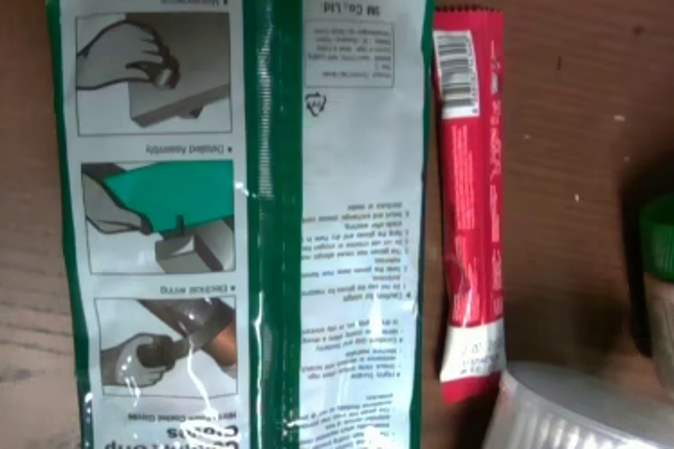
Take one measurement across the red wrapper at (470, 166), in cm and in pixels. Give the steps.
True size ≈ 15.3 cm
Edges: (467, 11), (475, 393)
Apparent size = √((475 - 467)² + (393 - 11)²) = 382 px
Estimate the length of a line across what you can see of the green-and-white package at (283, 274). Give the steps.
True size ≈ 13.2 cm
Edges: (69, 274), (420, 274)
Apparent size = 420 - 69 = 351 px
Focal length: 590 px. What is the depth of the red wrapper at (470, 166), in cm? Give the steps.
Depth = focal length × true size / apparent size = 590 × 15.3 / 382 = 23.6 cm
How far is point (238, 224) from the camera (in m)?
0.204
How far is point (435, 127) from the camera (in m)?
0.225
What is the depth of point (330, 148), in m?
0.208
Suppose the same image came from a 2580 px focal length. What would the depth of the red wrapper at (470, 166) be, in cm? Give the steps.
Depth = focal length × true size / apparent size = 2580 × 15.3 / 382 = 103.3 cm
